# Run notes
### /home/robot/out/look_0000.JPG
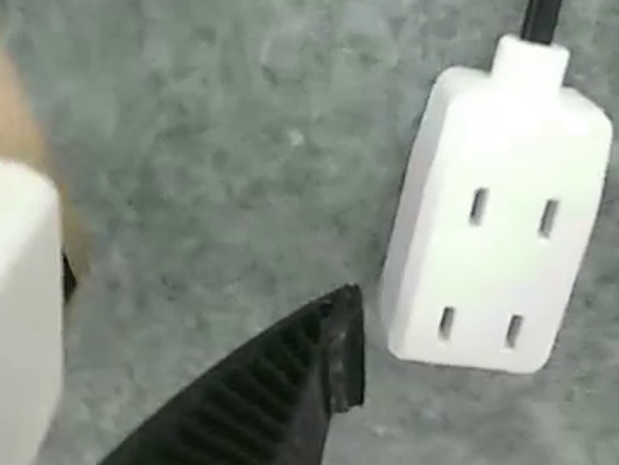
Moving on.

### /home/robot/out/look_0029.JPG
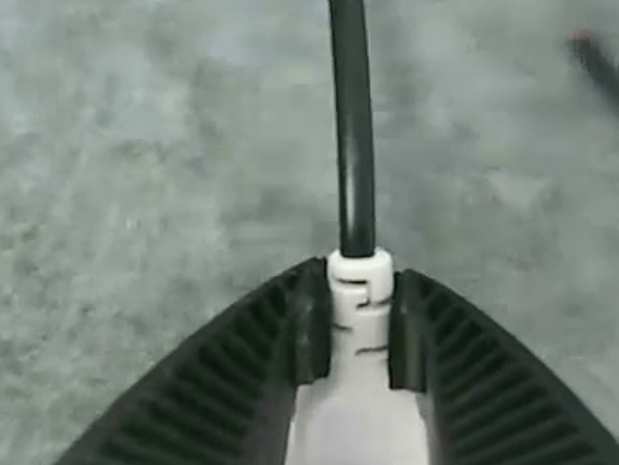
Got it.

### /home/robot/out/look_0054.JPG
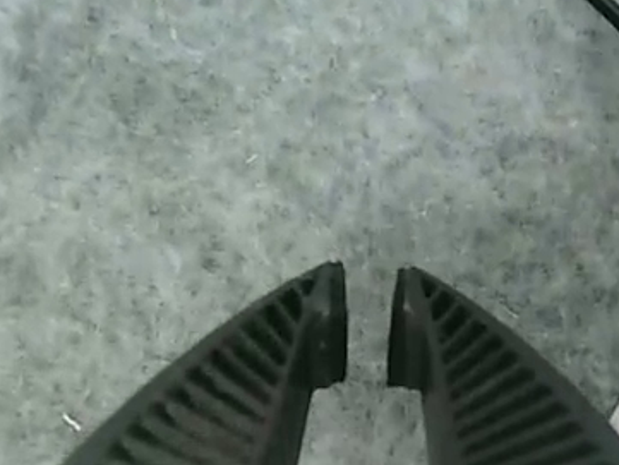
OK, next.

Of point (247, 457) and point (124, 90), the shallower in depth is point (247, 457).
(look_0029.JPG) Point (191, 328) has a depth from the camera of 14.0 cm.
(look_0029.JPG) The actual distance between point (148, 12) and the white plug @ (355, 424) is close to 7.3 cm.
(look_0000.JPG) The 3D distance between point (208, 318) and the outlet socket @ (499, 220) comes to 6.3 cm.
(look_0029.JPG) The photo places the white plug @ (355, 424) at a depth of 12.9 cm.
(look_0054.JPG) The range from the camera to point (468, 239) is 16.7 cm.
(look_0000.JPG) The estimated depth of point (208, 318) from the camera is 15.7 cm.
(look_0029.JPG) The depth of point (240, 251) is 13.8 cm.
